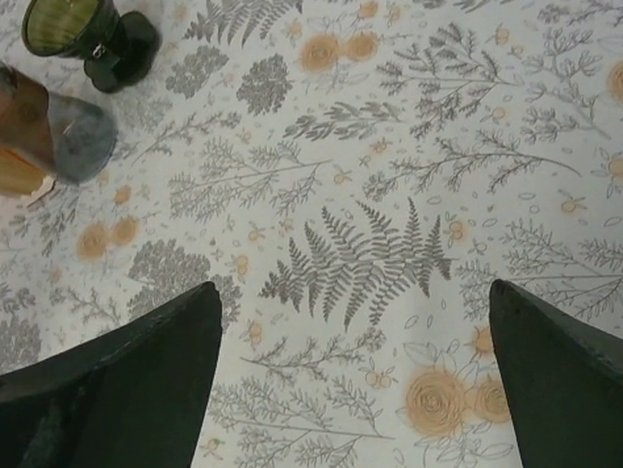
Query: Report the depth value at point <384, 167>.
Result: 40.8 centimetres.
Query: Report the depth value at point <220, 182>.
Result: 47.8 centimetres.
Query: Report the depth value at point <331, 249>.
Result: 41.0 centimetres.
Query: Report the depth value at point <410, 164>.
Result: 39.9 centimetres.
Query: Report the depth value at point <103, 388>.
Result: 8.4 centimetres.
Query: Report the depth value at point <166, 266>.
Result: 47.9 centimetres.
